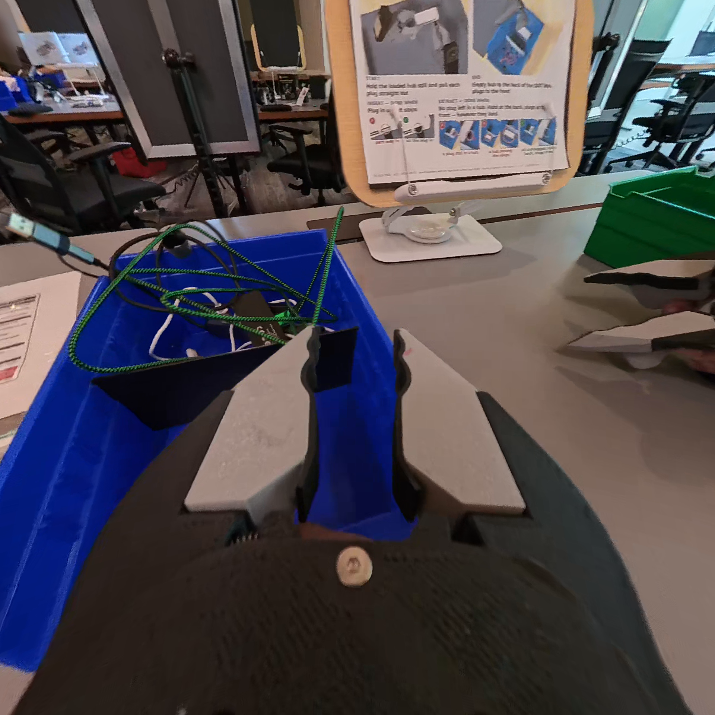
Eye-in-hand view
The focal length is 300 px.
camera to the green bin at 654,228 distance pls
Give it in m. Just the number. 0.398
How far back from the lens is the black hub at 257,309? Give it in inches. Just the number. 11.7
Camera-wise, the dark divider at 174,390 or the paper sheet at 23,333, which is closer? dark divider
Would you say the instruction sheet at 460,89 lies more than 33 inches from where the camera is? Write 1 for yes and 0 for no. 0
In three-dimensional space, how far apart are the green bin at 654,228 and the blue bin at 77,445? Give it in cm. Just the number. 64.7
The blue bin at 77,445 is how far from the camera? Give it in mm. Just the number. 187
